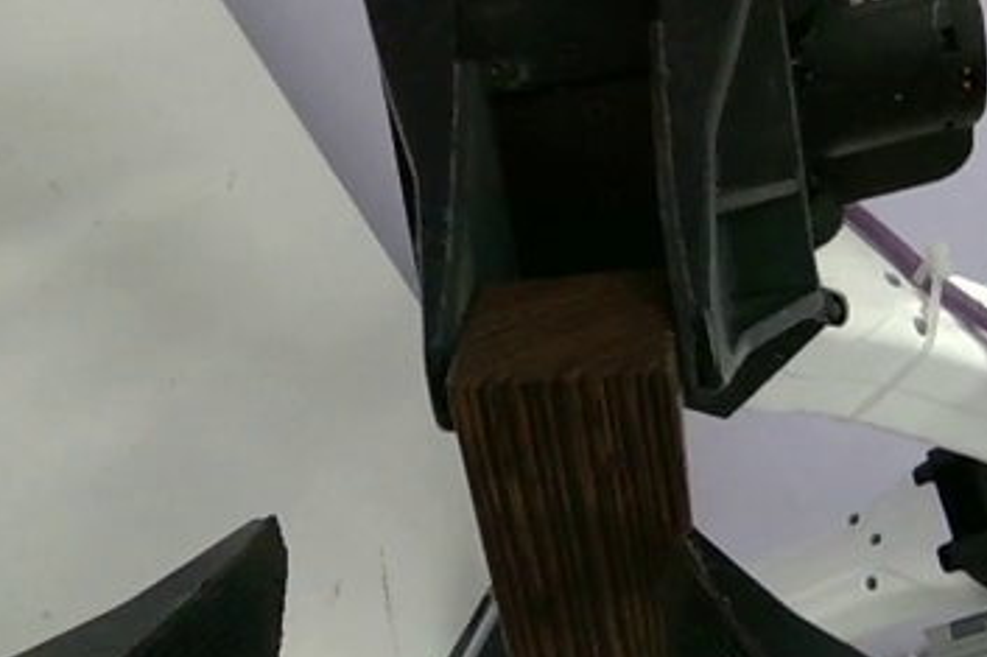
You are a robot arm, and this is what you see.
Operator: The dark brown block seen at column 566, row 392 right of the gripper? Yes or no?
Robot: yes
Operator: Quick check: fingertips to the dark brown block seen at column 566, row 392, along the approach axis, how far (centimetres)?
Robot: ~1.2 centimeters
